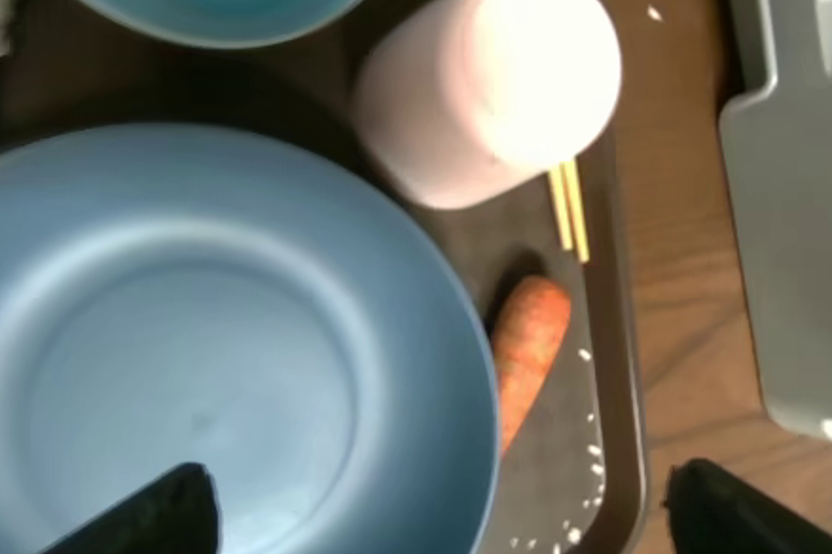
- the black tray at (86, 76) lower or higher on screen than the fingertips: Higher.
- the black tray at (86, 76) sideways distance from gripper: Left 0.120 metres.
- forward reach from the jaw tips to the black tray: 0.147 metres.
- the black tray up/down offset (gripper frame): Up 0.042 metres.
